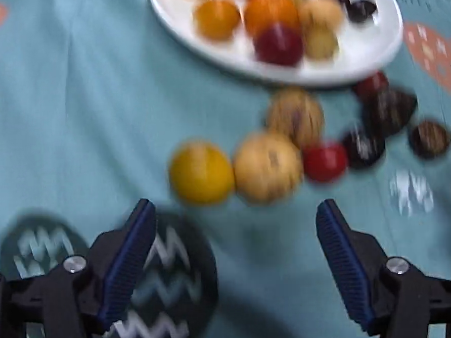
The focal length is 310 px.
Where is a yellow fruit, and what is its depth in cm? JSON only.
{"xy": [203, 178], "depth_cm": 17.1}
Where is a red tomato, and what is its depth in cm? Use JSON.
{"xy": [323, 161], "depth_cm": 19.6}
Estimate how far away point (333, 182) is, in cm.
20.0
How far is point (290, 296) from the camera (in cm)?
16.8
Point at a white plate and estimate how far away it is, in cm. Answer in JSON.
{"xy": [371, 45], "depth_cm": 27.1}
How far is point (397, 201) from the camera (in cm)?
21.2
